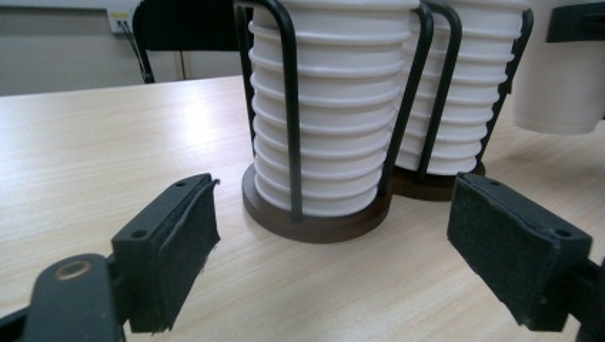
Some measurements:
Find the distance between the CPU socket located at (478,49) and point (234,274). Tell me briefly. No CPU socket in view, so I can't say.
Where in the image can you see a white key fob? This image doesn't seem to have a white key fob in it.
